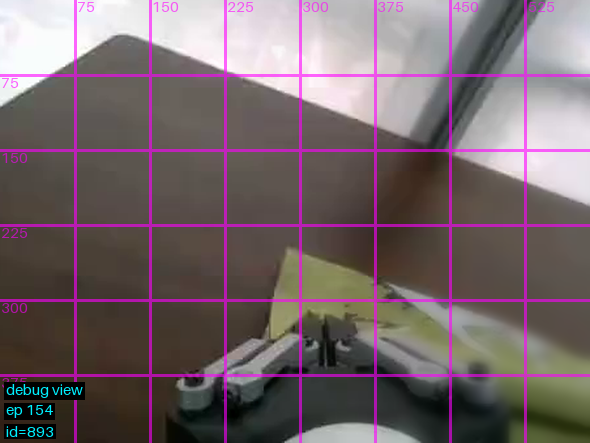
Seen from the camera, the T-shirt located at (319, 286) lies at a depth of 13.2 in.
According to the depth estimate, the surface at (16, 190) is 12.8 in from the camera.
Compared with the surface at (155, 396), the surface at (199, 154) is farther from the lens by 7.7 in.
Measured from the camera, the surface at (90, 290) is 10.9 in away.
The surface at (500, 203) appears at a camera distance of 22.2 in.
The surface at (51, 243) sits 11.7 in from the camera.
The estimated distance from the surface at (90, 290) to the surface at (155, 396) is 3.3 in.
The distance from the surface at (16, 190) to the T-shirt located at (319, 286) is 9.4 in.
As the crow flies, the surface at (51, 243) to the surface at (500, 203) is 20.3 in.
